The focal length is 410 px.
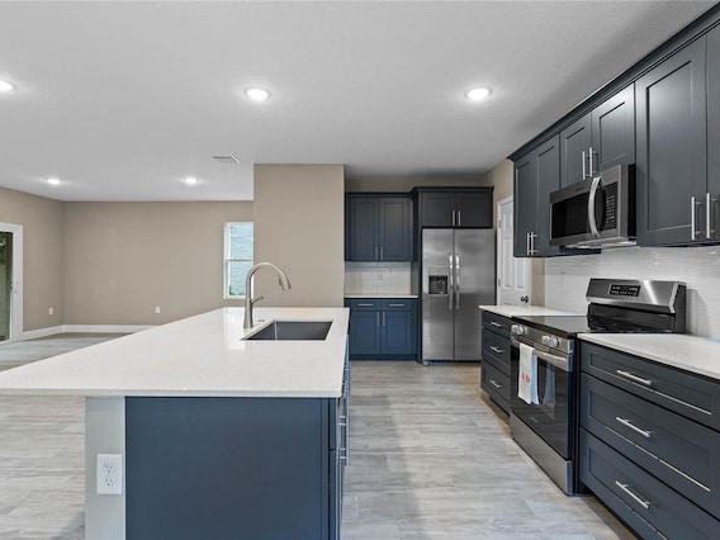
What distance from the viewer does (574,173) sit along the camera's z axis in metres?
2.84

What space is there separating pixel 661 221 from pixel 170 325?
2763mm

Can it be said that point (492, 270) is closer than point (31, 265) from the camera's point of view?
Yes

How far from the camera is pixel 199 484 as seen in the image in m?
1.23

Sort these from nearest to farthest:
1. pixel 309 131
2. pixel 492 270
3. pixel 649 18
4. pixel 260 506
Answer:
1. pixel 260 506
2. pixel 649 18
3. pixel 309 131
4. pixel 492 270

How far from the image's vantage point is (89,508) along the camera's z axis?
123 centimetres

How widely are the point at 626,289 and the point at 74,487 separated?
3.50m

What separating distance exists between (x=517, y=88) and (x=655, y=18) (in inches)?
34.7

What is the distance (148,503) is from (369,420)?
223 cm

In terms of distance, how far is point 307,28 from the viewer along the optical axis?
215cm

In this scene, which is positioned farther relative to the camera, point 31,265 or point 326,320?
point 31,265

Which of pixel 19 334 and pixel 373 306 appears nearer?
pixel 373 306

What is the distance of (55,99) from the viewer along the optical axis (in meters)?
3.04

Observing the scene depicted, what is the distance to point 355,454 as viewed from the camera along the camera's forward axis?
8.77 ft

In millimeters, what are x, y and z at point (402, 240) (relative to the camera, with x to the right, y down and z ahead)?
(587, -413, 5653)

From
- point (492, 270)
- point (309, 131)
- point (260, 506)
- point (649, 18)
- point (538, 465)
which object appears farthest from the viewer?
point (492, 270)

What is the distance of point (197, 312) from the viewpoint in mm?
7762

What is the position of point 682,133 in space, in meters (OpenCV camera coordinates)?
(1.50, -0.64, 1.93)

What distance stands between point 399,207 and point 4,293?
6461mm

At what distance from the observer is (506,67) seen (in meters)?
2.60

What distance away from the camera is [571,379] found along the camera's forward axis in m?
2.26

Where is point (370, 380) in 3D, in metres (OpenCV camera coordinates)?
(0.12, 1.22, 4.47)

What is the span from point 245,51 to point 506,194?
3.51 meters
